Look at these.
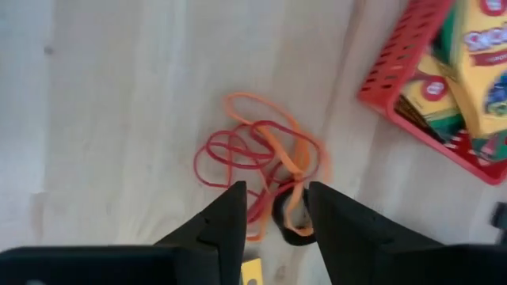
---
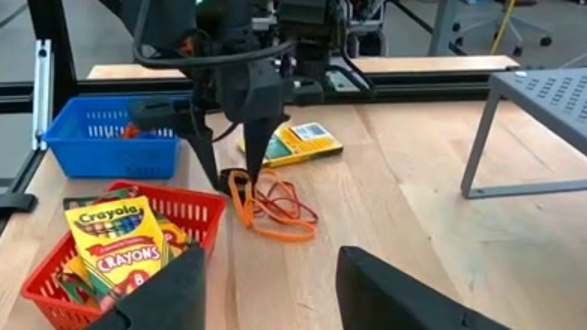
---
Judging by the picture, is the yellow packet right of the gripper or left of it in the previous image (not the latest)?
right
